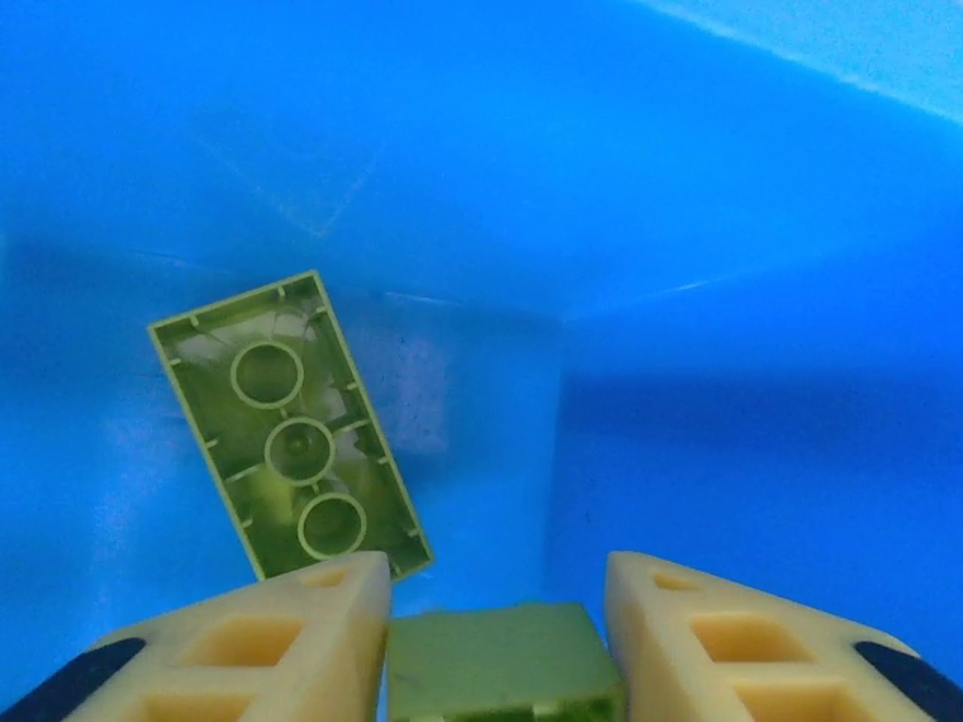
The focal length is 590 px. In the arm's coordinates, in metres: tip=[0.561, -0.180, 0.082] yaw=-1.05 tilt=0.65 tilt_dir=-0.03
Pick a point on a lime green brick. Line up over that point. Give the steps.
Lime green brick: at (504, 659)
Where the gripper would land: (497, 583)
Gap right in the picture ≈ -0.005 m
Gap up in the picture ≈ -0.005 m
Picture right, in the arm's axes = (cos(yaw), sin(yaw)) = (cos(-1.05), sin(-1.05)) = (0.498, -0.867)
Picture up, in the arm's axes = (-sin(yaw), cos(yaw)) = (0.867, 0.498)
Move = gap right * picture right + gap up * picture up = -0.005 * (0.498, -0.867) + (-0.005) * (0.867, 0.498) = (-0.007, 0.002) m
Goal = tip + move = (0.561, -0.180) + (-0.007, 0.002) = (0.554, -0.178) m
Distance to move = sqrt((-0.007)^2 + 0.002^2) = 0.007 m
Already lined up (within 0.02 m)? 0.007 < 0.02, so yes
